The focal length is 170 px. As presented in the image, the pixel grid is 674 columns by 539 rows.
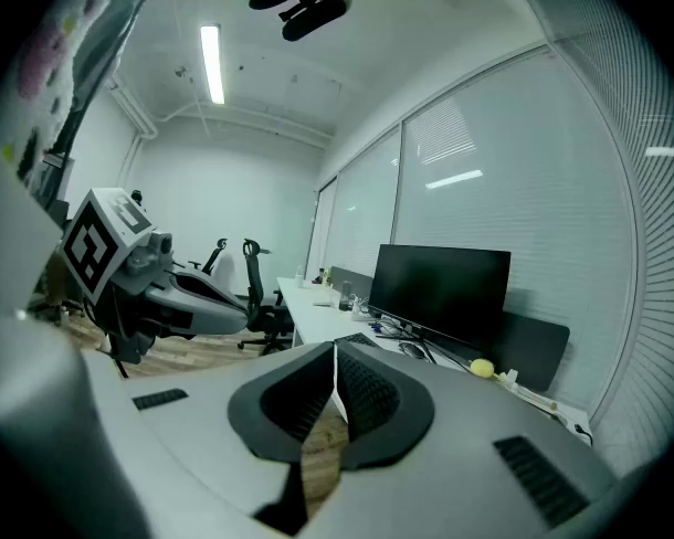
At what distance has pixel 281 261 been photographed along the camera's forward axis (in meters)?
3.20

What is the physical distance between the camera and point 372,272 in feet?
4.50

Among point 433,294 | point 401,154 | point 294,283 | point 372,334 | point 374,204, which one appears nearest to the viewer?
point 433,294

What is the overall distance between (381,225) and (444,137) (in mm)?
803

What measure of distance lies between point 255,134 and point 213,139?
86.4cm

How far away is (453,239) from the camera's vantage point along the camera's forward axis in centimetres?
75.7

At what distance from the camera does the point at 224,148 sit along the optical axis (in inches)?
95.93

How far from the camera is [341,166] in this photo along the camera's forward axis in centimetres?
226.0

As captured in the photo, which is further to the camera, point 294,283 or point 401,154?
point 294,283

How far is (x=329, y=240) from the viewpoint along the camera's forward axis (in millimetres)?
2402

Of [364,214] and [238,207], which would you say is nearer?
[364,214]

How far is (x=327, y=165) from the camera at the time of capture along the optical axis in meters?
2.92

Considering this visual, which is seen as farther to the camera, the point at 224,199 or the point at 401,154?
the point at 224,199

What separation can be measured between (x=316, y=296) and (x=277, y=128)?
3.47m

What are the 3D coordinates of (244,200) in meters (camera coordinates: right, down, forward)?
(-1.739, -1.285, 2.762)

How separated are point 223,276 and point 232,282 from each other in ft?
0.64

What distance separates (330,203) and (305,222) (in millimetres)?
930

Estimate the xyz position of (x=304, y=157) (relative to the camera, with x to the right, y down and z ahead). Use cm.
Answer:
(-70.4, -240.0, 312.3)

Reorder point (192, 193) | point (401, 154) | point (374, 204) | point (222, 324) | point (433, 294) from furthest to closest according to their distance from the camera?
1. point (192, 193)
2. point (374, 204)
3. point (401, 154)
4. point (433, 294)
5. point (222, 324)

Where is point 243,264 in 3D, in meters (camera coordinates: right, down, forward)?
(-1.749, -0.082, 2.897)

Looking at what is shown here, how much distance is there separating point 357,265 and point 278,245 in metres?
2.07

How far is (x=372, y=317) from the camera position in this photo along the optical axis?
3.319 ft

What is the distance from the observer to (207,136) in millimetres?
2231
